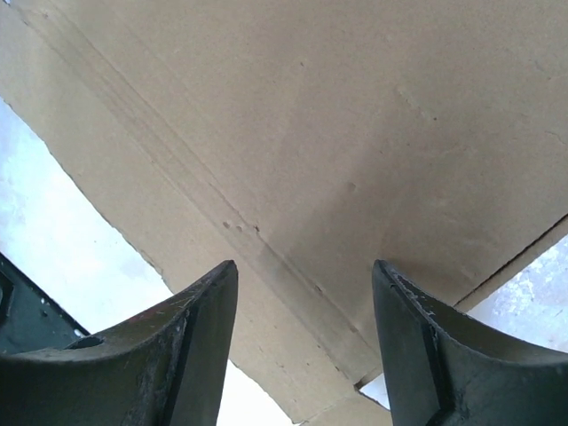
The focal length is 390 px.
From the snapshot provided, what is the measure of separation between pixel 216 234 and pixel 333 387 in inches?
3.49

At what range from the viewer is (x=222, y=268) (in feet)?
0.44

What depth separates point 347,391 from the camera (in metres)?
0.17

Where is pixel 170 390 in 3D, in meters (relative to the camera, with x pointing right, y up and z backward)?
(-0.023, -0.036, -0.079)

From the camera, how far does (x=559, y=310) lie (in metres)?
0.18

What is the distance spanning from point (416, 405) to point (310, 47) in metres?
0.13

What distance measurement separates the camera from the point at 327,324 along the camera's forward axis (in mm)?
167

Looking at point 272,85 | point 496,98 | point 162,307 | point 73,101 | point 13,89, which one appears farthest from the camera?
point 13,89

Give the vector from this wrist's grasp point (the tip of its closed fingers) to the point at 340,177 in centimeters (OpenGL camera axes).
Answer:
(1.4, 3.5, -0.4)

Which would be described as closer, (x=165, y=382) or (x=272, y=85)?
(x=165, y=382)

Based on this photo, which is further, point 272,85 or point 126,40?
point 126,40

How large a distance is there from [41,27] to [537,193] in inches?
9.47

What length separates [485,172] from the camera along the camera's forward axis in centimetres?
12.9

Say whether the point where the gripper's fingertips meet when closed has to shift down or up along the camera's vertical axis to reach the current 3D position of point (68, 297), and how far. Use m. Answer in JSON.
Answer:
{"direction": "down", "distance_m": 0.050}

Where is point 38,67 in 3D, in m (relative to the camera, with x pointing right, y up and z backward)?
(-0.130, 0.077, -0.215)

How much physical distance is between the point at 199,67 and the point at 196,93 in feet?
0.04

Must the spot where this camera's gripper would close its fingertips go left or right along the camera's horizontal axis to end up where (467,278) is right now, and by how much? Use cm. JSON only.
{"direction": "right", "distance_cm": 5.9}

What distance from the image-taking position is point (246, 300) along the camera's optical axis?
0.602 feet

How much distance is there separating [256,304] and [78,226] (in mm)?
205

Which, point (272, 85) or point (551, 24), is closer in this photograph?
point (551, 24)

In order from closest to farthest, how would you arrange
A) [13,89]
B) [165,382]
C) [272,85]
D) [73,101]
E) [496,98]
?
[165,382]
[496,98]
[272,85]
[73,101]
[13,89]

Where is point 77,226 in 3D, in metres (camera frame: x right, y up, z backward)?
(-0.163, -0.011, -0.317)

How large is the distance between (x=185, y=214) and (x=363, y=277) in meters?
0.09

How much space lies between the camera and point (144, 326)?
8.6 centimetres

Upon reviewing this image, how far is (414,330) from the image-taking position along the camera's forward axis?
0.09 meters

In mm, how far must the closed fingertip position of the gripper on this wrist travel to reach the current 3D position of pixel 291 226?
23

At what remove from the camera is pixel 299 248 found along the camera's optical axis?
165mm
